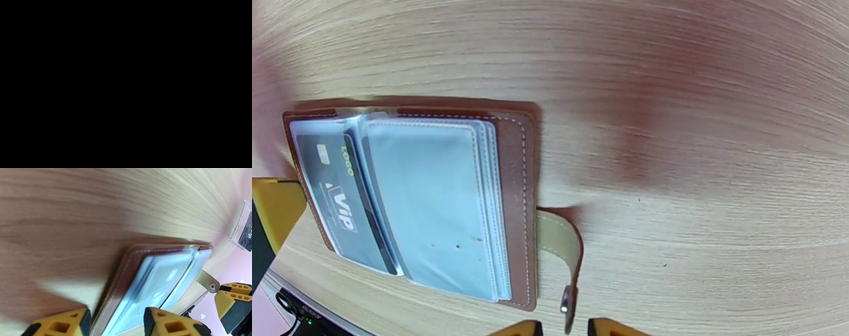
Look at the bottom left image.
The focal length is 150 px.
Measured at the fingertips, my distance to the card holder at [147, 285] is 0.028m.
